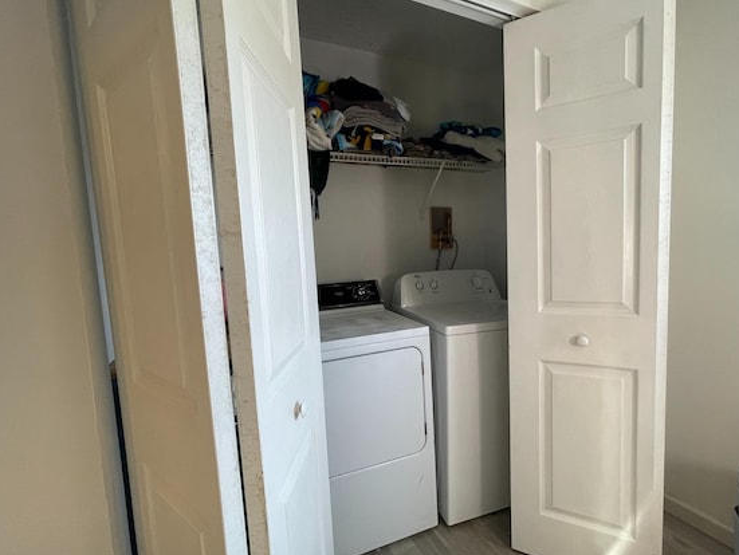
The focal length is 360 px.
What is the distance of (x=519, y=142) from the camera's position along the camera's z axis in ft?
4.39

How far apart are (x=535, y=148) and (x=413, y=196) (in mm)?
1100

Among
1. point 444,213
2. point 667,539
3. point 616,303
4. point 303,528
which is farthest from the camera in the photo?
point 444,213

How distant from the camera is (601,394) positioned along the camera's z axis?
129cm

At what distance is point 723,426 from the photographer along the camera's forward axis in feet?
4.80

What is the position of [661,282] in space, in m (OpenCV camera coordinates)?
(0.98, 0.02, 1.16)

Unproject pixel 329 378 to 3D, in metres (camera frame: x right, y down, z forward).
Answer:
(-0.16, 0.41, 1.45)

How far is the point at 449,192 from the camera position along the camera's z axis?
245 cm

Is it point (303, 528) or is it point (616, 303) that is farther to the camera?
point (616, 303)

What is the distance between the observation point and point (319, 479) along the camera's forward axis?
1.03 meters

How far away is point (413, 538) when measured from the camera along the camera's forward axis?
167 cm

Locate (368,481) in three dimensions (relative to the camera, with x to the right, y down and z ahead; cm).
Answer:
(0, 89, 156)

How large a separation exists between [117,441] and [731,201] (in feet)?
7.62

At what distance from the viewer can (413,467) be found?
163 cm

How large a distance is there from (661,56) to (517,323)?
988 mm

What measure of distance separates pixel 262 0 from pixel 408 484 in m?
1.81

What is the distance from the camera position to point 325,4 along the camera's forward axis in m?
1.71

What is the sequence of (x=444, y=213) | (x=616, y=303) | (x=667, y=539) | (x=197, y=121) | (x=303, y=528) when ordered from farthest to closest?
1. (x=444, y=213)
2. (x=667, y=539)
3. (x=616, y=303)
4. (x=303, y=528)
5. (x=197, y=121)

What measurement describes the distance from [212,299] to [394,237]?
1.81 m

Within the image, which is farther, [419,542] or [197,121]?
[419,542]

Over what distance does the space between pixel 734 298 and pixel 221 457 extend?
1911mm

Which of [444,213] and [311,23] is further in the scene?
[444,213]

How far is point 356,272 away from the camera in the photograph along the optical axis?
7.32 ft
